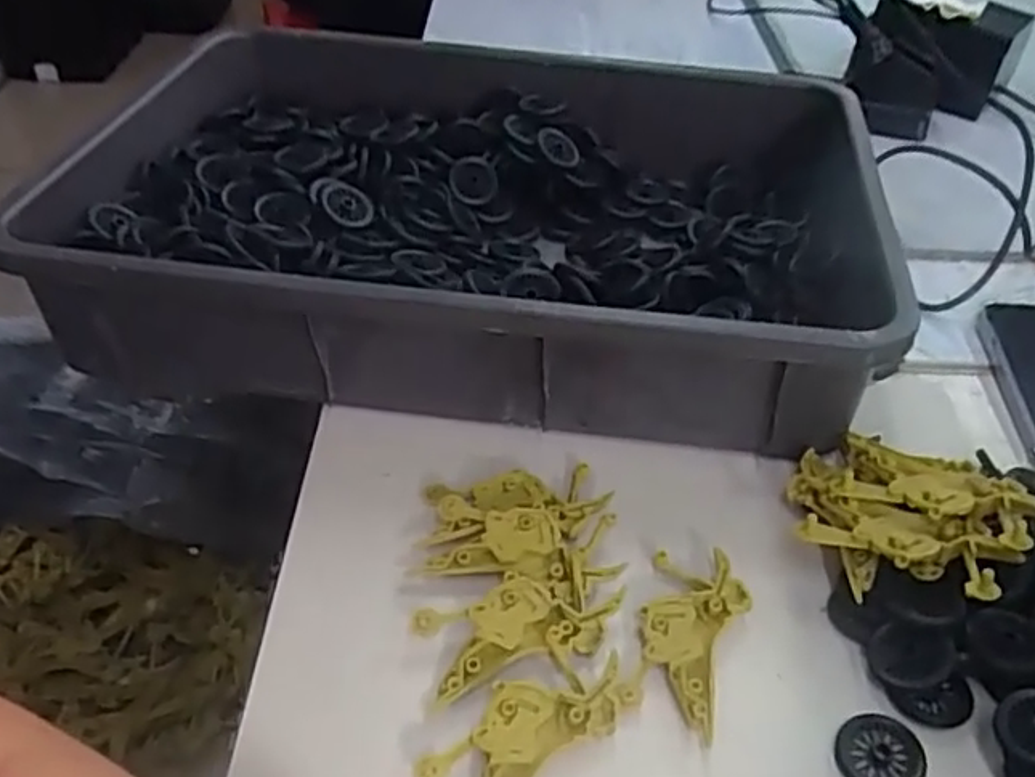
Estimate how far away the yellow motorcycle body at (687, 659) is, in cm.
43.1
